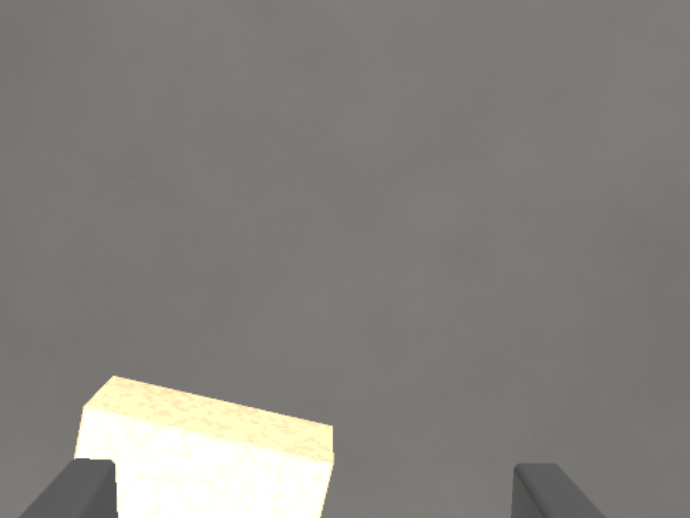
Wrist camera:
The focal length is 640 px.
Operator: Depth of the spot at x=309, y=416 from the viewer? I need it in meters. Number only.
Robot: 0.190
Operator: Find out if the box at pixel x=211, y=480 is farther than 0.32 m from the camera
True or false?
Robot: False
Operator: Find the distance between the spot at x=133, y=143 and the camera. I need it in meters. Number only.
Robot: 0.176
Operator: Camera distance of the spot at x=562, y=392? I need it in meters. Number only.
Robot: 0.191
